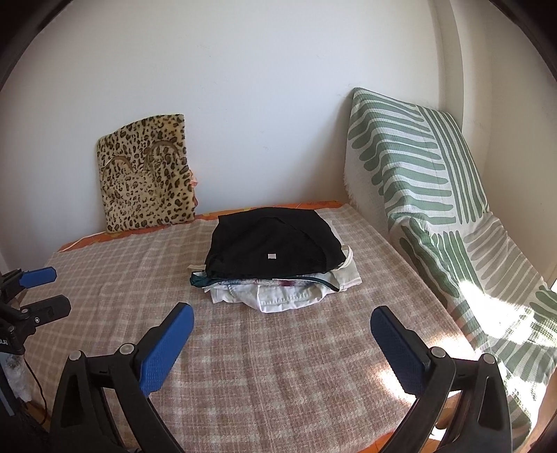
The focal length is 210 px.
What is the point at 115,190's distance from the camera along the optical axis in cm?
55.3

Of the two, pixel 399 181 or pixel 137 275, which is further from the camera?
pixel 399 181

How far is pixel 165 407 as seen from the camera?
188mm

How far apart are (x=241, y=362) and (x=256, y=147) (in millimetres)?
629

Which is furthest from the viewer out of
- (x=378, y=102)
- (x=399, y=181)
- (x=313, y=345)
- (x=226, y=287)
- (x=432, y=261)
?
(x=378, y=102)

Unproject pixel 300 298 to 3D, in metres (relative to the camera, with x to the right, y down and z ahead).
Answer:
(0.032, 0.092, 0.337)

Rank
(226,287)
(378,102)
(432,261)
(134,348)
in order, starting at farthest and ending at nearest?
1. (378,102)
2. (432,261)
3. (226,287)
4. (134,348)

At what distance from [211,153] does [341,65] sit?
1.828 feet

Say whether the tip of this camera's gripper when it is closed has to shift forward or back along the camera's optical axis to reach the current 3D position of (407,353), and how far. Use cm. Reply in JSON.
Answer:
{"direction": "back", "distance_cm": 6.3}

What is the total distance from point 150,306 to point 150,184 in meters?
0.424

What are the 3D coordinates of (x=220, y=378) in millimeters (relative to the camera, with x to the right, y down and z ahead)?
(-80, 183, 236)

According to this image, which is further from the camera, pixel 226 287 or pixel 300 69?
pixel 300 69

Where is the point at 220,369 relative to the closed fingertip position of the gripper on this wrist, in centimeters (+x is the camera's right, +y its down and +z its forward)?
(-8.4, 13.8, 11.8)

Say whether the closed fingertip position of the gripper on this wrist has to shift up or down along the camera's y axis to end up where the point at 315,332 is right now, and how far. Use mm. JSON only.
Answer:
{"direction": "down", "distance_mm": 99}

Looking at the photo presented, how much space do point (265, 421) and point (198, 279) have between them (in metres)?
0.238

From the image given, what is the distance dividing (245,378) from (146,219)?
1.899 ft

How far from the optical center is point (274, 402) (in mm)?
210

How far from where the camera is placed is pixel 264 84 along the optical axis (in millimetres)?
551

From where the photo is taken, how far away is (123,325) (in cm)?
29.2

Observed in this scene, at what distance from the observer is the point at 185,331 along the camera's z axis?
94 millimetres

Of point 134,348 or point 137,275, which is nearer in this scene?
point 134,348

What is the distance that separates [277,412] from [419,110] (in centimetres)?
100.4

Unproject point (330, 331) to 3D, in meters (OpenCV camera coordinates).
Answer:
(0.075, 0.134, 0.298)

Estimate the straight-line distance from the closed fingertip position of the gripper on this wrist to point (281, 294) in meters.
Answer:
0.217

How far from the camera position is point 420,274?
1.386ft

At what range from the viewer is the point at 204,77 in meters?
0.497

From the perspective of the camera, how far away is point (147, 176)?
1.862 ft
